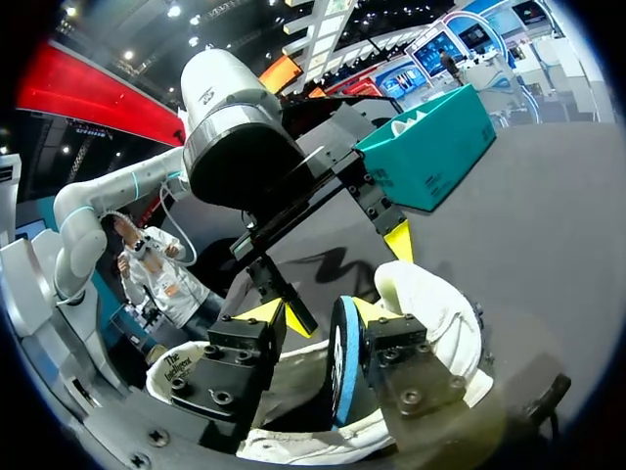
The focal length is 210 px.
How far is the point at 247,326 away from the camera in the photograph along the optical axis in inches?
3.03

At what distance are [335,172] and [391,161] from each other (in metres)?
0.227

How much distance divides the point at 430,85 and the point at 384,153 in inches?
262.99

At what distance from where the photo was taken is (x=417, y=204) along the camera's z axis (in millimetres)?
345

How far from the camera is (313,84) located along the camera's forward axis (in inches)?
233.75

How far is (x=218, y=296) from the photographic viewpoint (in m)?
1.288

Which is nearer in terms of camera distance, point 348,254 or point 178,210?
point 348,254

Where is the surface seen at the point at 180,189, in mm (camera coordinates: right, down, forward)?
(-429, -114, 541)

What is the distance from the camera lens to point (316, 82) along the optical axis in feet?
19.543

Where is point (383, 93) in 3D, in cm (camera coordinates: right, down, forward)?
(214.5, -427.9, 547.6)

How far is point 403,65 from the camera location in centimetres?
471.9

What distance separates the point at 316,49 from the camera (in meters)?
5.012

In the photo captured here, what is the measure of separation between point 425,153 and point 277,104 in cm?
24.4

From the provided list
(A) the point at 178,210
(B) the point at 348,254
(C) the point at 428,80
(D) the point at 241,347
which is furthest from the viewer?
(C) the point at 428,80

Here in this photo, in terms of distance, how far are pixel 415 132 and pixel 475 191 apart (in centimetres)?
14.0

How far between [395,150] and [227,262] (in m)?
2.533

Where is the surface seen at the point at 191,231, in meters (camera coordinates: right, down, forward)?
(-1.609, 0.071, 2.296)

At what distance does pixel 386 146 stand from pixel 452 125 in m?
0.150

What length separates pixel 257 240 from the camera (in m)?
0.171

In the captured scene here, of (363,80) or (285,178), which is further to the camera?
(363,80)

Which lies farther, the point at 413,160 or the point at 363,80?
the point at 363,80

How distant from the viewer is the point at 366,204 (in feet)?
0.463

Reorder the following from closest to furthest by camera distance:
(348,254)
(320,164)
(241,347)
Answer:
1. (241,347)
2. (320,164)
3. (348,254)
